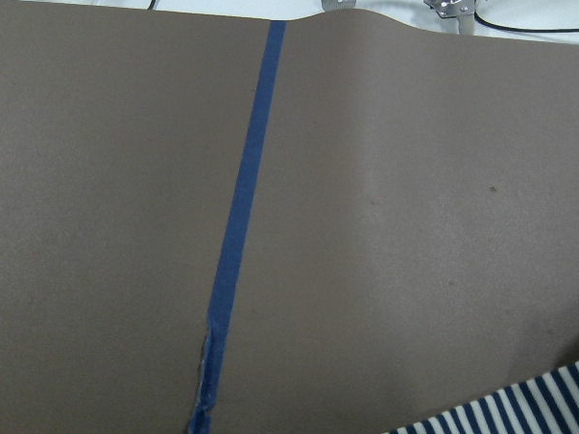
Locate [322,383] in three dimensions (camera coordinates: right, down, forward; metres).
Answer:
(0.013, 0.065, 0.173)

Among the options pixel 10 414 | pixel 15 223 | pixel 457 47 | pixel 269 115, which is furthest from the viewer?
pixel 457 47

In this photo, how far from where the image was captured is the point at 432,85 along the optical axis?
10.13 inches

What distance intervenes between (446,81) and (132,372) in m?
0.22

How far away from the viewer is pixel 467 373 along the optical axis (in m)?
0.17

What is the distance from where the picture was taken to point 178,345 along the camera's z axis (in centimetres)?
18.2

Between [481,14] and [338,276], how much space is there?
39.3cm

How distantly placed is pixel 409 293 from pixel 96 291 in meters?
0.14

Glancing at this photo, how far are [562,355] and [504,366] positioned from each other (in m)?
0.03

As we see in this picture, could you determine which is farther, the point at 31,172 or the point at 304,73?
the point at 304,73

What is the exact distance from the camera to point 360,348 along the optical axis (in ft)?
0.59

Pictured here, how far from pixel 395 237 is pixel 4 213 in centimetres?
18.6

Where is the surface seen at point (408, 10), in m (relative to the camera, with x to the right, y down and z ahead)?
(0.123, -0.213, 0.462)

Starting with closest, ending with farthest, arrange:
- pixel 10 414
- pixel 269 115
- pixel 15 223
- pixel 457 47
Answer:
pixel 10 414, pixel 15 223, pixel 269 115, pixel 457 47

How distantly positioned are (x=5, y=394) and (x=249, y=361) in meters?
0.10

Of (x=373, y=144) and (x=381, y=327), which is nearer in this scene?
(x=381, y=327)

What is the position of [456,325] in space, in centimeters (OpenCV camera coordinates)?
(7.0, 4.5, 18.5)

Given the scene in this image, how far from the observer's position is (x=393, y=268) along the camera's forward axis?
0.651 feet

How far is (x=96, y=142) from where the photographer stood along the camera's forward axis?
0.780 feet

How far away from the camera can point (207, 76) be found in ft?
0.86

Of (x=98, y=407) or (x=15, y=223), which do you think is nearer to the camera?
(x=98, y=407)

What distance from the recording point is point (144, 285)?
195mm

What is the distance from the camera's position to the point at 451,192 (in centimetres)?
21.9
